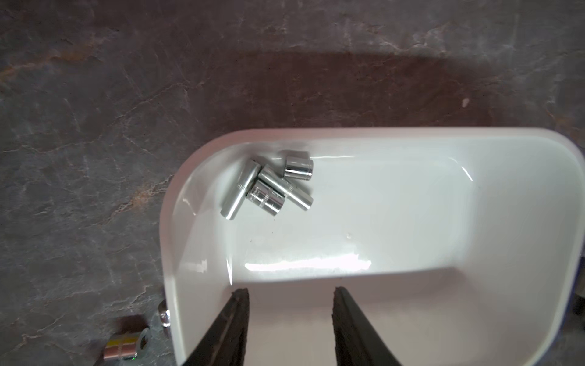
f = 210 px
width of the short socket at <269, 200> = 16 millimetres
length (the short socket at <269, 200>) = 26 millimetres
